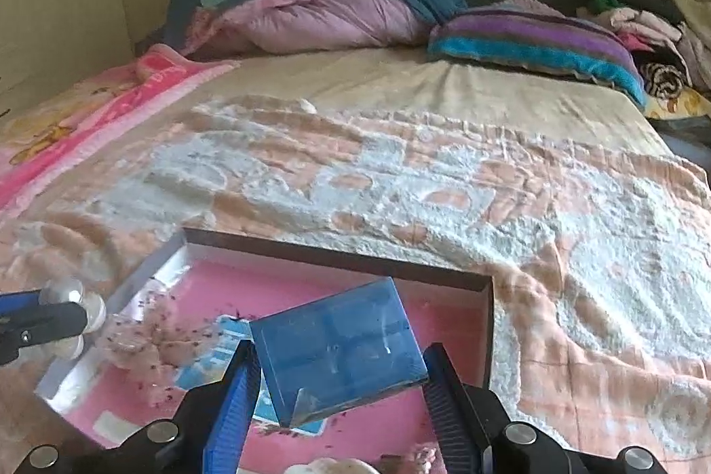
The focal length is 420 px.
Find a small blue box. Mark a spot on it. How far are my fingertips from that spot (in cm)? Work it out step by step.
Where the fingertips would meet: pixel (344, 364), depth ≈ 12.9 cm
Small blue box: pixel (346, 350), depth ≈ 10.3 cm
Forward = object depth - fingertip depth = 10.3 - 12.9 = -2.6 cm
Right of the fingertips ≈ 0.0 cm
Down from the fingertips ≈ -1.1 cm
Straight-line distance = sqrt(forward^2 + right^2 + down^2) = sqrt((-2.6)^2 + 0.0^2 + (-1.1)^2) = 2.8 cm
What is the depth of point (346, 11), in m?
1.138
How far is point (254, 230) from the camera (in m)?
0.447
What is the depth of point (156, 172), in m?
0.583
